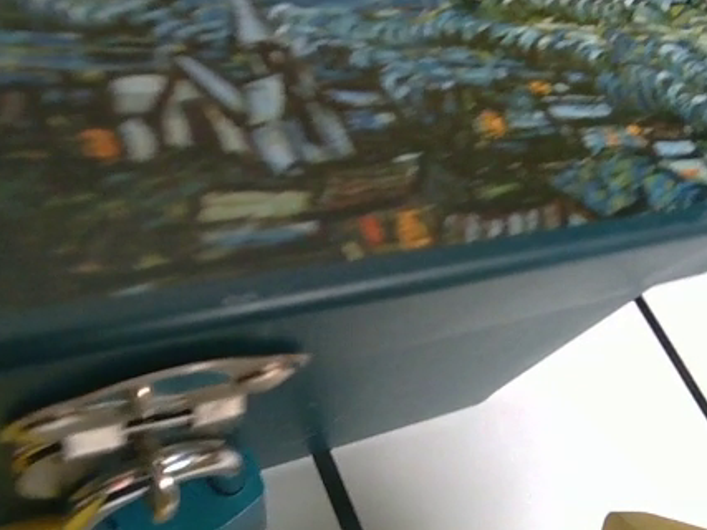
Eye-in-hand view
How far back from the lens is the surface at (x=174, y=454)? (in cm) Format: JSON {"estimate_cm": 7.3}
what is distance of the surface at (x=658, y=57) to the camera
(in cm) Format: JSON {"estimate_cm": 8.1}
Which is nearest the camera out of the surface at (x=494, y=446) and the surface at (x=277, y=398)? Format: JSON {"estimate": "surface at (x=277, y=398)"}
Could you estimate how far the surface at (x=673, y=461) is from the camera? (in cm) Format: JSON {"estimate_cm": 14.8}
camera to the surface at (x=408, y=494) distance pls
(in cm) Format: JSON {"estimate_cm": 12.0}
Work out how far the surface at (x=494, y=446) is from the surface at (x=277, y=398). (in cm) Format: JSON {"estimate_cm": 7.3}
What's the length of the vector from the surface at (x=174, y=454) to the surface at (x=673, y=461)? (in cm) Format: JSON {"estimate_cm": 12.1}
